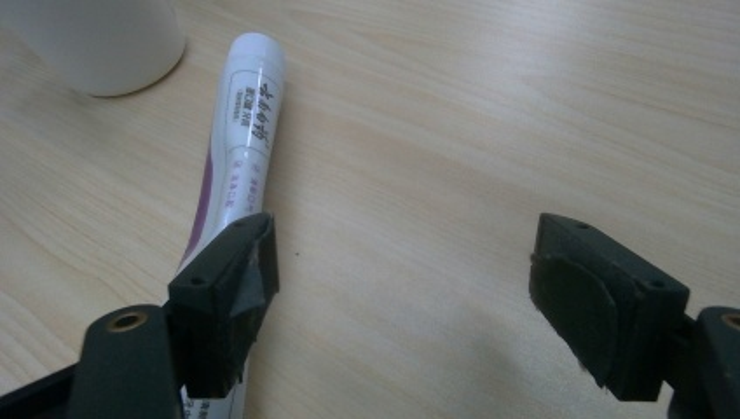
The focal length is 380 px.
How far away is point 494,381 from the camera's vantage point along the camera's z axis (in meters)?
0.120

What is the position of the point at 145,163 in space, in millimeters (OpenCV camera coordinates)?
(-108, -22, 182)

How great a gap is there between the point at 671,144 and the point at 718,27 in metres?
0.086

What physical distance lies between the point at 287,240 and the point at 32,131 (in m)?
0.165

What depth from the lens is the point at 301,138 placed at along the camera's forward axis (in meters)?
0.179

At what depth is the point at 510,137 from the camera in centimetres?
16.8

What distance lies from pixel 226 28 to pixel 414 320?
207 mm

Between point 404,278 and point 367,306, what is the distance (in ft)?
0.055

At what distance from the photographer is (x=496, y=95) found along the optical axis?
18.1 centimetres

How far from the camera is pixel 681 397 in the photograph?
0.061 meters

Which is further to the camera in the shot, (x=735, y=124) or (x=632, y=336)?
(x=735, y=124)

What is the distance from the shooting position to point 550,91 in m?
0.179

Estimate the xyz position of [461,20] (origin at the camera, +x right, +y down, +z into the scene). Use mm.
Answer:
(52, -106, 213)

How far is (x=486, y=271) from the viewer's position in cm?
13.9

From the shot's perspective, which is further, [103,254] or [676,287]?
[103,254]

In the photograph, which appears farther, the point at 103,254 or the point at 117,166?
the point at 117,166

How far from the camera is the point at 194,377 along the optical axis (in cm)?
6.9

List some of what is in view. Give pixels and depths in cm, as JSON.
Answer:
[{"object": "white-and-purple toothpaste tube", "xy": [238, 142], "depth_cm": 14.2}]
